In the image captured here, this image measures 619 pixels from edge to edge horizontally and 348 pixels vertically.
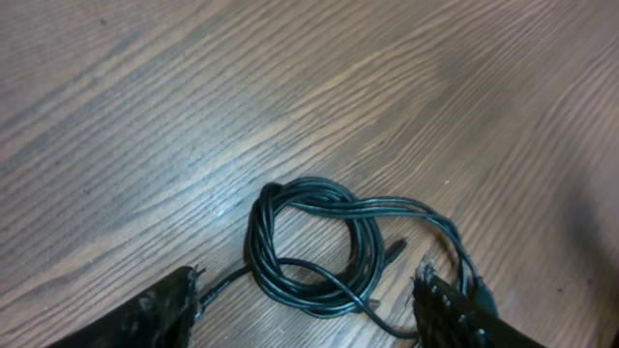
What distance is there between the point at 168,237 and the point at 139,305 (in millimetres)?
172

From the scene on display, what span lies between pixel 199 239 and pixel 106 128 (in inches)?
4.16

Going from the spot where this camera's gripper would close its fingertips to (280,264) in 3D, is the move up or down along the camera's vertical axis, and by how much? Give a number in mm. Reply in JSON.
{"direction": "down", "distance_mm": 34}

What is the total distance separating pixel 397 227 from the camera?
27.1 cm

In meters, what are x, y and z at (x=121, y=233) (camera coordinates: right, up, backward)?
(-0.130, -0.040, -0.215)

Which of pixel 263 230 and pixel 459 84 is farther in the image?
pixel 459 84

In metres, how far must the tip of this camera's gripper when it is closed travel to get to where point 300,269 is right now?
0.15

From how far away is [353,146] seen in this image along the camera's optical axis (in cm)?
27.8

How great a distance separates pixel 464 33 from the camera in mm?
347

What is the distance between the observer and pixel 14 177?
206mm

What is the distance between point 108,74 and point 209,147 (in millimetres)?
93

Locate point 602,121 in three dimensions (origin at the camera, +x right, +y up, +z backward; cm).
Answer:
(35.1, 6.4, -37.4)

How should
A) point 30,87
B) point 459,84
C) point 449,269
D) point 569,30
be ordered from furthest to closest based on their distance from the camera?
1. point 569,30
2. point 459,84
3. point 449,269
4. point 30,87

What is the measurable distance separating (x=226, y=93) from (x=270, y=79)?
0.04 metres

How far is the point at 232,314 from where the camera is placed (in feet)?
0.73

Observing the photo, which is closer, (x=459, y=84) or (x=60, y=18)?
(x=60, y=18)

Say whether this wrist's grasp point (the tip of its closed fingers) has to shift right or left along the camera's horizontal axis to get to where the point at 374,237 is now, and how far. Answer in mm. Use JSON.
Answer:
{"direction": "right", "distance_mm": 52}

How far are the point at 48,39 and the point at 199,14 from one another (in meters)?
0.11

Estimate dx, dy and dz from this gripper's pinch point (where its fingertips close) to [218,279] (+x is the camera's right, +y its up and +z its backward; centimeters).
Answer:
(-6.5, -4.1, -12.8)

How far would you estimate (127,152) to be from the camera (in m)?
0.23

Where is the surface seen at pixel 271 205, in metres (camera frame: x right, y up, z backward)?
(-0.029, -0.023, -0.232)

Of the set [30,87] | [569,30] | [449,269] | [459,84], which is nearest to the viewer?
[30,87]

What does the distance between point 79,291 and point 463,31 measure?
0.42 metres

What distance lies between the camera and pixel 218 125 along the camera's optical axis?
25.0cm

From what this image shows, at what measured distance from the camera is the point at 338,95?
0.936 ft

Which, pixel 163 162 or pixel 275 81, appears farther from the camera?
pixel 275 81

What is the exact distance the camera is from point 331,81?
11.29 inches
